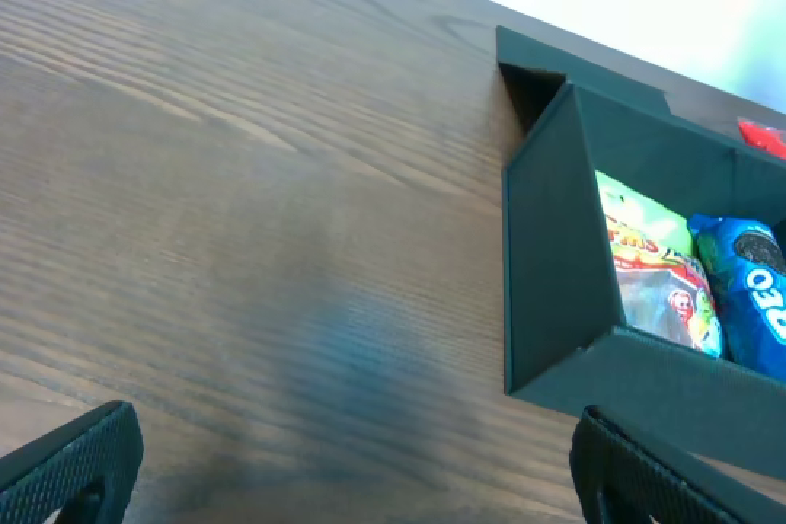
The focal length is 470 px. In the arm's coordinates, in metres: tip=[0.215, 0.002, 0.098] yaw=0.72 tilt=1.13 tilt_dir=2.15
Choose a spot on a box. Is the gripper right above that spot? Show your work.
Box: at (584, 361)
Where the gripper would land: (268, 518)
Error right in the picture ≈ 0.121 m
Error up in the picture ≈ 0.058 m
Picture right, in the arm's axes = (cos(yaw), sin(yaw)) = (cos(0.72), sin(0.72)) = (0.752, 0.659)
Picture up, in the arm's axes = (-sin(yaw), cos(yaw)) = (-0.659, 0.752)
Move = error right × picture right + error up × picture up = 0.121 × (0.752, 0.659) + 0.058 × (-0.659, 0.752) = (0.053, 0.123) m
Goal = tip + move = (0.215, 0.002) + (0.053, 0.123) = (0.268, 0.125) m
Length of the move = √(0.053² + 0.123²) = 0.134 m
Lined up (within 0.02 m)? 0.134 ≥ 0.02, so no
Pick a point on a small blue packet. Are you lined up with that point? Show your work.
Small blue packet: at (764, 312)
Where the gripper would land: (268, 518)
Error right in the picture ≈ 0.272 m
Error up in the picture ≈ 0.115 m
Picture right, in the arm's axes = (cos(yaw), sin(yaw)) = (cos(0.72), sin(0.72)) = (0.752, 0.659)
Picture up, in the arm's axes = (-sin(yaw), cos(yaw)) = (-0.659, 0.752)
Move = error right × picture right + error up × picture up = 0.272 × (0.752, 0.659) + 0.115 × (-0.659, 0.752) = (0.129, 0.266) m
Goal = tip + move = (0.215, 0.002) + (0.129, 0.266) = (0.344, 0.268) m
Length of the move = √(0.129² + 0.266²) = 0.296 m
Lined up (within 0.02 m)? 0.296 ≥ 0.02, so no
